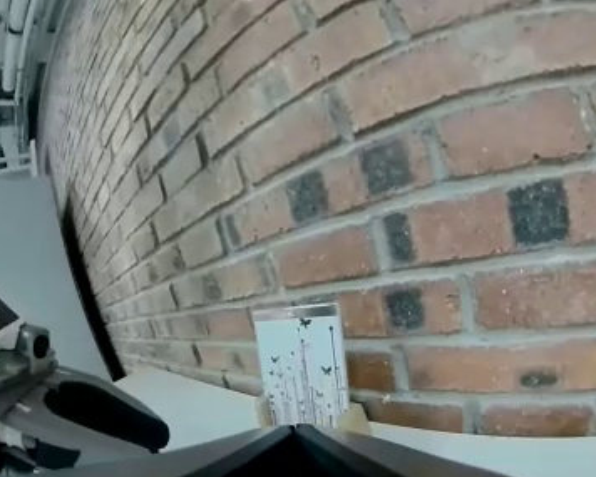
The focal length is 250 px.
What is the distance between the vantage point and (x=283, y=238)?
0.265m

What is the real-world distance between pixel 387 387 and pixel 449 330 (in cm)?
8.8

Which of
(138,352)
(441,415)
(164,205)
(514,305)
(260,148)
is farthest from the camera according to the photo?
(138,352)

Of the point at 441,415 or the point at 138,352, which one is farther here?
the point at 138,352

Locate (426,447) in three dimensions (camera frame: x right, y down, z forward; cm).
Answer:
(11.0, 16.8, 15.0)

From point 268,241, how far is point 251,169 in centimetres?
8.0

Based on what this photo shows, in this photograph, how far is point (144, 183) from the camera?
428 millimetres

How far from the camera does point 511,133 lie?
14.5 cm

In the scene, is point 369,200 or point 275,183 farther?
point 275,183

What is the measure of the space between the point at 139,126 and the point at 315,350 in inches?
18.79

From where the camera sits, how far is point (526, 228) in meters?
0.144

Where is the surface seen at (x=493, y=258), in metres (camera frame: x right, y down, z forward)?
(0.142, 0.008, 0.159)

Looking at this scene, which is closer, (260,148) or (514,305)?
(514,305)

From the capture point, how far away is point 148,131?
0.397m

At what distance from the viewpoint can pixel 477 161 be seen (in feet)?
0.526

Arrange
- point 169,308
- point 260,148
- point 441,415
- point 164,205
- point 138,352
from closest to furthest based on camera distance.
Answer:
1. point 441,415
2. point 260,148
3. point 164,205
4. point 169,308
5. point 138,352

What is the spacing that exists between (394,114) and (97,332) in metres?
1.185

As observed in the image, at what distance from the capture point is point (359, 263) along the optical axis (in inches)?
8.70

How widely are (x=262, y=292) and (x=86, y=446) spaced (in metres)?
0.228

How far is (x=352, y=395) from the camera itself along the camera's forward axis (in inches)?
9.28

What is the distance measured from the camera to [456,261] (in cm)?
17.4

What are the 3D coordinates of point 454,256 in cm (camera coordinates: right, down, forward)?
(11.8, 0.9, 17.5)

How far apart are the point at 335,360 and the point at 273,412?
3.72 inches
